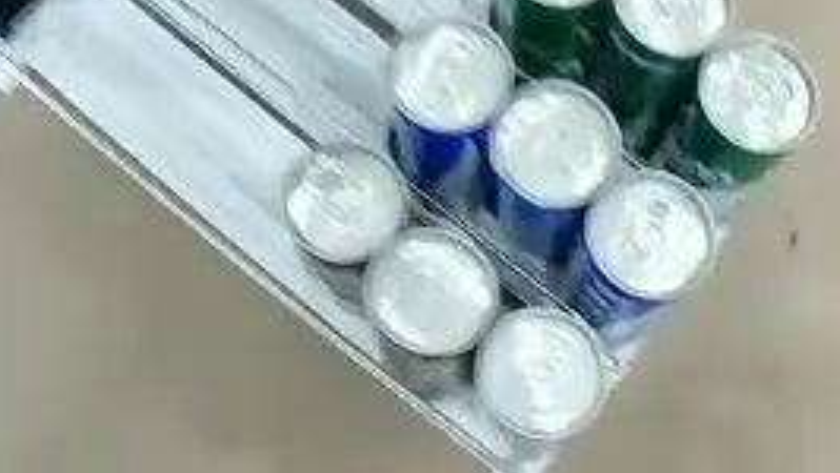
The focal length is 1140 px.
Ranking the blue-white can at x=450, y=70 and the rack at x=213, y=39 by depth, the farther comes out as the rack.
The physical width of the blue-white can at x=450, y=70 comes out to four centimetres.
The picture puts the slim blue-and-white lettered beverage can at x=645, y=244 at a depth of forty-five centimetres.
